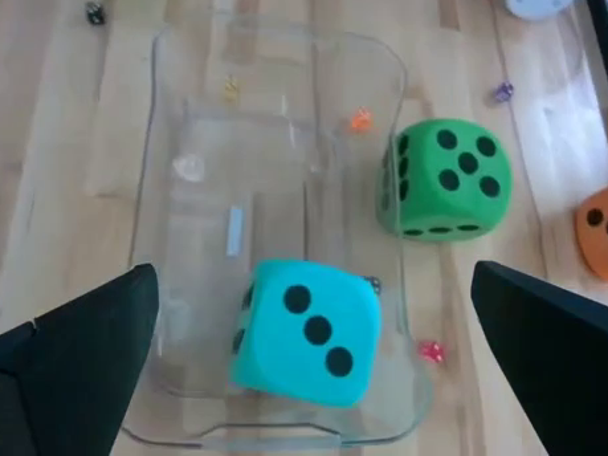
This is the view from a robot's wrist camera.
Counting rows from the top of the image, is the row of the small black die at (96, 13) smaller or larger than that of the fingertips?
Smaller

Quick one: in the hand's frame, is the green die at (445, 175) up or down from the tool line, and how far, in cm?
2.5 down

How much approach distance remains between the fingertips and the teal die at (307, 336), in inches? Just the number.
4.5

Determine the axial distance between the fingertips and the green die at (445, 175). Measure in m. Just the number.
0.205

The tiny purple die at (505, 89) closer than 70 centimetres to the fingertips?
Yes

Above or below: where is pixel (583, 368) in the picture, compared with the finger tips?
Below

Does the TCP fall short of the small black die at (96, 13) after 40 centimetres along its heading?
No

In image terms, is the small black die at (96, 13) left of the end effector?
Yes

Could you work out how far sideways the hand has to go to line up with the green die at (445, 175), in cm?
10.3 to the right

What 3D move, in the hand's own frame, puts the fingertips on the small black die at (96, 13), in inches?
6.9 to the left, 3.5 up, 12.2 forward

